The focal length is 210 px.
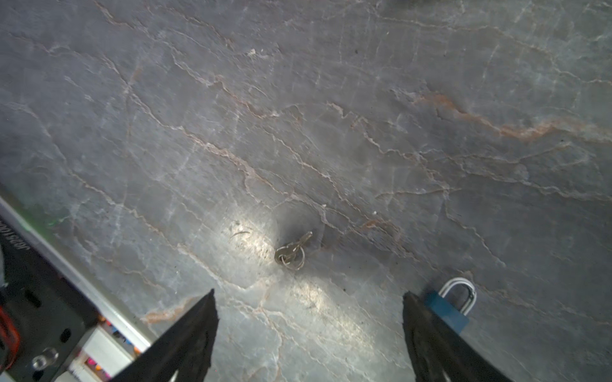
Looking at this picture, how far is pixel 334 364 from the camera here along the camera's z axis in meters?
0.146

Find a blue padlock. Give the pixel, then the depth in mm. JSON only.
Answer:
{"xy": [447, 312], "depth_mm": 132}

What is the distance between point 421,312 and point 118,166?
20.7 centimetres

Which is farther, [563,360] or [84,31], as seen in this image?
[84,31]

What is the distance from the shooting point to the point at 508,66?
0.451 feet

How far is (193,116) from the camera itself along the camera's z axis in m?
0.154

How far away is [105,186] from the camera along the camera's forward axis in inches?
6.28

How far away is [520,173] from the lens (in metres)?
0.137

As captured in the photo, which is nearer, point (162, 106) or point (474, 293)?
point (474, 293)

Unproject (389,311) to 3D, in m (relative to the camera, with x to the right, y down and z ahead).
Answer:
(0.054, 0.080, 0.144)

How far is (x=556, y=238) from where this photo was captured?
135 millimetres

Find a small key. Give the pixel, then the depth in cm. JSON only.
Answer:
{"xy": [291, 253], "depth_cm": 14.4}

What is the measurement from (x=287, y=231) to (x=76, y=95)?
0.609 ft

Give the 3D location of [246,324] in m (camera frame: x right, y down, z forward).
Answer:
(-0.045, 0.093, 0.151)

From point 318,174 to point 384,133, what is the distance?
51 mm

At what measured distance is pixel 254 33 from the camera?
0.150 m

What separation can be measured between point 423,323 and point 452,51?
15.3 cm

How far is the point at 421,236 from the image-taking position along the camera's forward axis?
14.2 cm
